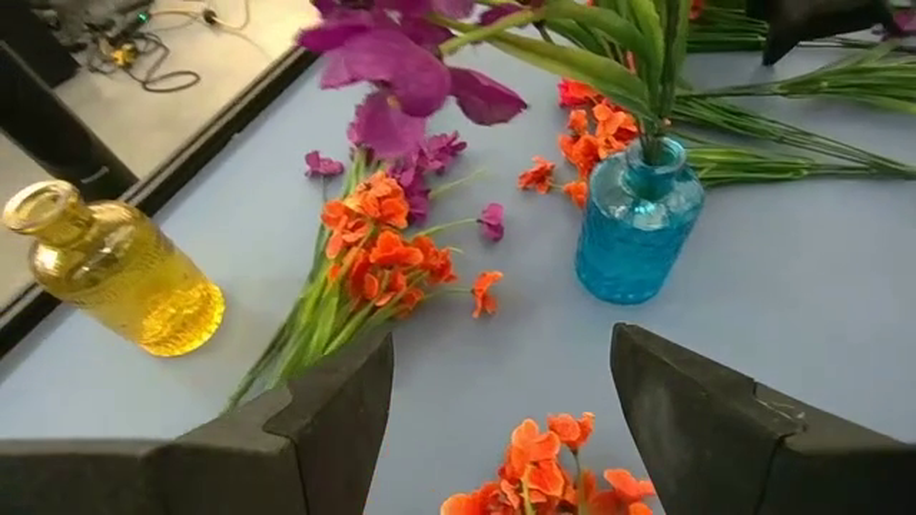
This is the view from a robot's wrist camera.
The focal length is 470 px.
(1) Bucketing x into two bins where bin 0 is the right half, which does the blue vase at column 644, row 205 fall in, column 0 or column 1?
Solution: Column 0
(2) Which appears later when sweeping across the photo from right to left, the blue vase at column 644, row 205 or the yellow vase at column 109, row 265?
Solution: The yellow vase
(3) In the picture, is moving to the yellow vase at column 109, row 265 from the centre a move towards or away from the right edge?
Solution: Away from
